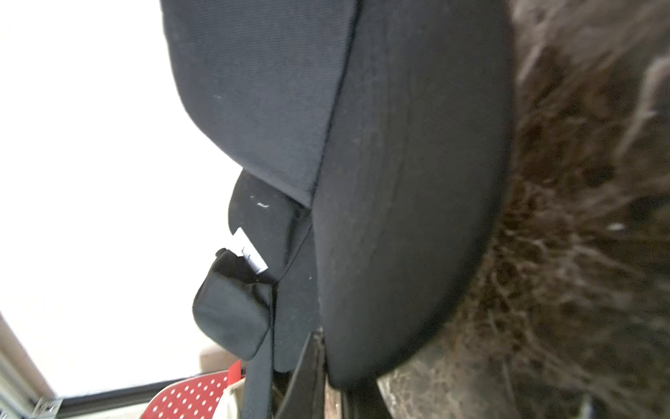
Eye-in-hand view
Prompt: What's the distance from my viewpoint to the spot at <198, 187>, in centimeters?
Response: 33.3 centimeters or so.

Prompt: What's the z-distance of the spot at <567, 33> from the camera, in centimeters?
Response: Estimated at 6.9 centimeters.

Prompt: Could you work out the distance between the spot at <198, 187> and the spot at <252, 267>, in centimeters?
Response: It's about 16.5 centimeters.

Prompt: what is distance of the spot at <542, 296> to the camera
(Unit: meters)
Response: Estimated at 0.069 meters.

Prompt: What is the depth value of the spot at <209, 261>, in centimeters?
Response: 41.9 centimeters or so.

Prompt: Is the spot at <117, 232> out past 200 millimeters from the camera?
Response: Yes.

